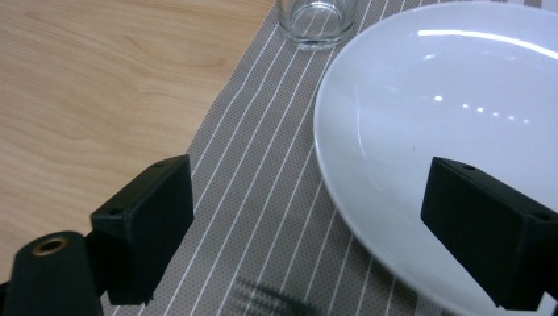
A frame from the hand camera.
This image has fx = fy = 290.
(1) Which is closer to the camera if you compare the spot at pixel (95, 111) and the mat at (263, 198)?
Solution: The mat at (263, 198), by the look of it.
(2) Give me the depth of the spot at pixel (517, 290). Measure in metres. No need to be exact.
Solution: I'd say 0.07 metres.
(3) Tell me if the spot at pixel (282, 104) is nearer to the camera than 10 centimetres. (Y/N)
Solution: N
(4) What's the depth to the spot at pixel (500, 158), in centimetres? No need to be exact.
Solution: Looks like 16 centimetres.
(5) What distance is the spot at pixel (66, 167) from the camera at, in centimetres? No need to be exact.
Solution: Close to 19 centimetres.
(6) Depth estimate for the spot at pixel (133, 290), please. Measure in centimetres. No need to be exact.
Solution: It's roughly 7 centimetres from the lens.
